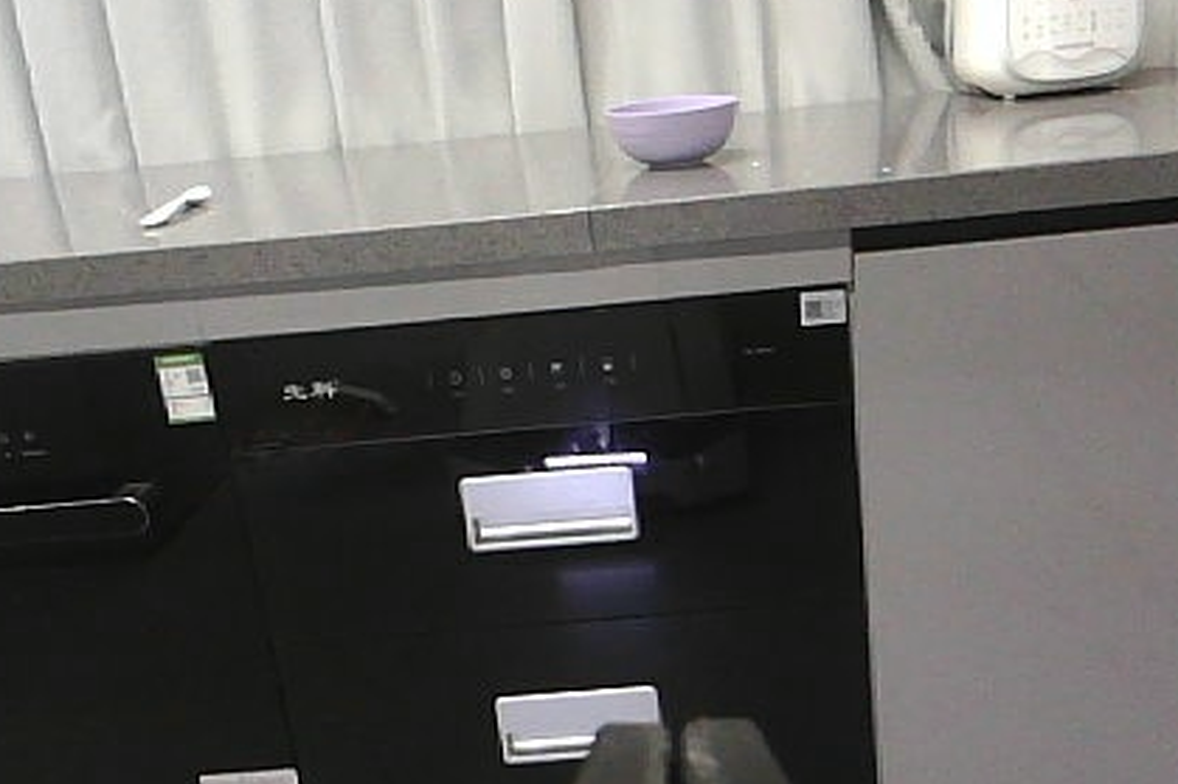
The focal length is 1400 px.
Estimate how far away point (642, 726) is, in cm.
11.4
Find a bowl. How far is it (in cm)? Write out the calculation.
Position in the image: (664, 133)
Edges: (613, 137), (731, 125)
Span in pixels = √((731 - 613)² + (137 - 125)²) = 119 px
Actual span ≈ 11.3 cm
Depth = focal length × actual span / span in pixels = 1400 × 11.3 / 119 = 132.9 cm
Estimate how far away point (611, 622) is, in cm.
135.9
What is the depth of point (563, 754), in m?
1.417
